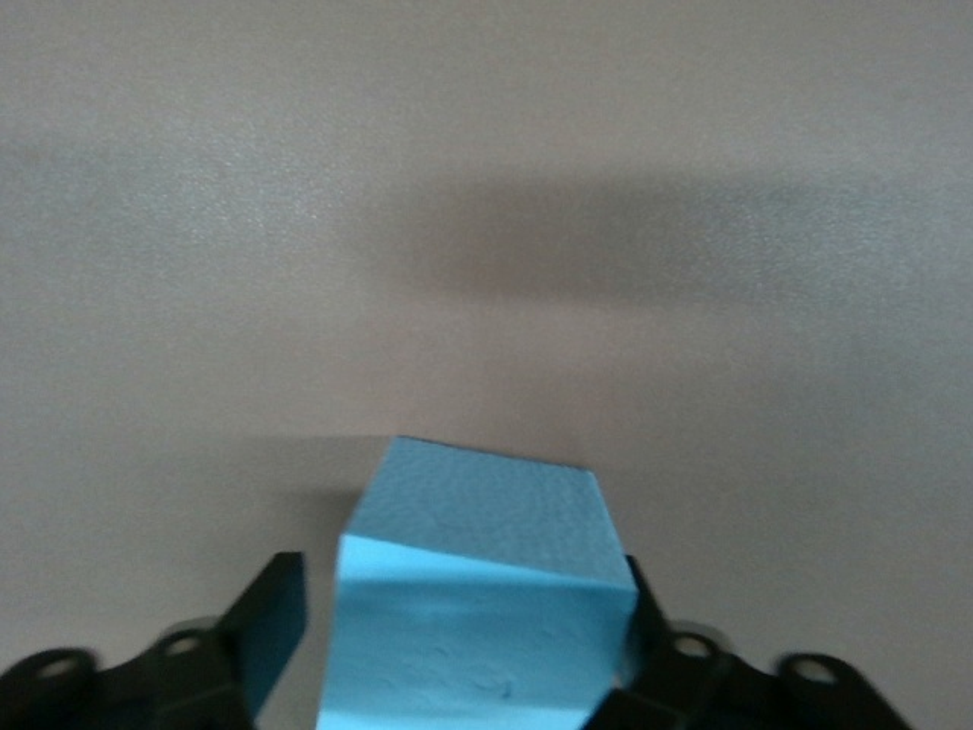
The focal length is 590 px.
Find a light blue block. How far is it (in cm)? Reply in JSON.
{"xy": [484, 604], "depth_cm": 11.9}
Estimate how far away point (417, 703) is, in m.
0.12
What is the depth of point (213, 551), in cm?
18.0
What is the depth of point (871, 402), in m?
0.17
